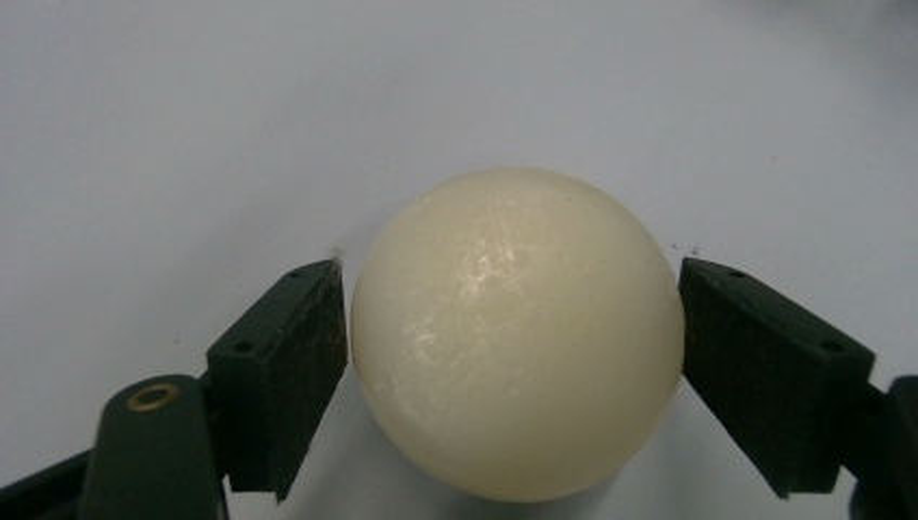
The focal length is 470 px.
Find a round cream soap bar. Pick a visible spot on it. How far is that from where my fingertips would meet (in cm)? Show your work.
Where the fingertips would meet: at (499, 291), depth ≈ 11.4 cm
Round cream soap bar: at (518, 308), depth ≈ 7.3 cm
Ahead = object depth − fingertip depth = 7.3 − 11.4 = -4.1 cm
Right of the fingertips ≈ 0.0 cm
Down from the fingertips ≈ 0.0 cm
Straight-line distance = √(ahead² + right² + down²) = √((-4.1)² + 0.0² + 0.0²) = 4.1 cm
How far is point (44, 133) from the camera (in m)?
0.144
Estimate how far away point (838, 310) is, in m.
0.124
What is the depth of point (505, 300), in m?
0.074
